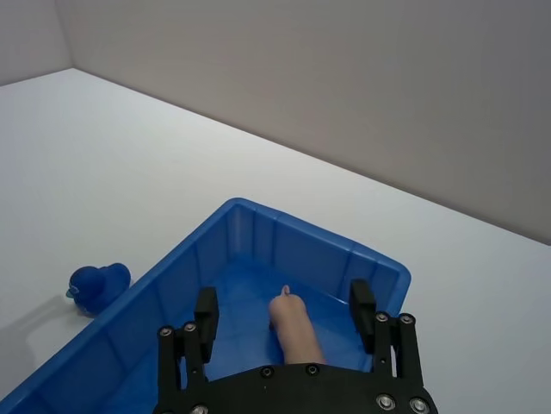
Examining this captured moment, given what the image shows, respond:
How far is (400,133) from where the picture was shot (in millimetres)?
440

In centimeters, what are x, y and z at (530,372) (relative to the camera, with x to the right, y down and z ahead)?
(21.7, 13.9, 28.4)

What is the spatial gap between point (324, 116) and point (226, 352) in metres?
0.345

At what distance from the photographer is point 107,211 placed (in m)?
0.409

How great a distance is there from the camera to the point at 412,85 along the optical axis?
1.319 ft

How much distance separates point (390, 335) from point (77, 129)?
581 millimetres

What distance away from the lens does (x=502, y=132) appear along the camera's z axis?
375mm

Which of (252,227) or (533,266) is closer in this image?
(252,227)

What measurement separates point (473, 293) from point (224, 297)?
0.825ft

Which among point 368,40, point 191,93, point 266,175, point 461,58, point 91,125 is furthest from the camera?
point 191,93

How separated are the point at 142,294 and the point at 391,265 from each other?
0.193 metres

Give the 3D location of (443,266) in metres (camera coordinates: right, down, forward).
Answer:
(0.187, 0.065, 0.370)

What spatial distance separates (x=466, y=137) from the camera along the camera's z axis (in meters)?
0.398

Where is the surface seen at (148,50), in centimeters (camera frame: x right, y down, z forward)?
(-22.9, -28.6, 61.5)

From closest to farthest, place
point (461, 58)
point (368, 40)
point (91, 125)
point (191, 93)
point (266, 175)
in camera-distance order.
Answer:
point (461, 58)
point (368, 40)
point (266, 175)
point (91, 125)
point (191, 93)

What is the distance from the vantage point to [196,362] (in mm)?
134

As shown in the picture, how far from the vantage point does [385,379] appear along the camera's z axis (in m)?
0.112

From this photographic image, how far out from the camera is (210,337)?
15.2 cm

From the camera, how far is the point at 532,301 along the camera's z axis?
0.339m

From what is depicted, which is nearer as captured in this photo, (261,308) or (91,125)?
(261,308)

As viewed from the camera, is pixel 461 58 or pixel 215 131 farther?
pixel 215 131

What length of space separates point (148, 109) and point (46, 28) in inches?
12.16

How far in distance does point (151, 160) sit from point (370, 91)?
0.320 m
